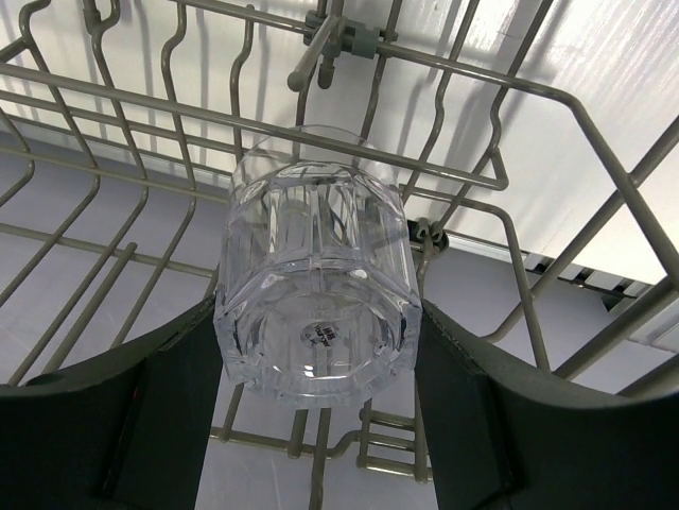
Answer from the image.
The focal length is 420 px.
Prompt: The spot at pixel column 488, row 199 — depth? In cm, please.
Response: ~23.1 cm.

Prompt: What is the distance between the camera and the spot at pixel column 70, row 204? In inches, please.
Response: ~9.2 in.

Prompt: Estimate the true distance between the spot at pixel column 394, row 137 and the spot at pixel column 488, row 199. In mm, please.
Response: ~65 mm.

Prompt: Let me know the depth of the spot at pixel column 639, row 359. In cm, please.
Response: ~27.6 cm.

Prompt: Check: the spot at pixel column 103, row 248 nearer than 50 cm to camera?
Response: Yes.

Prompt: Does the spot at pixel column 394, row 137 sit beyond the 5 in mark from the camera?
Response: Yes.

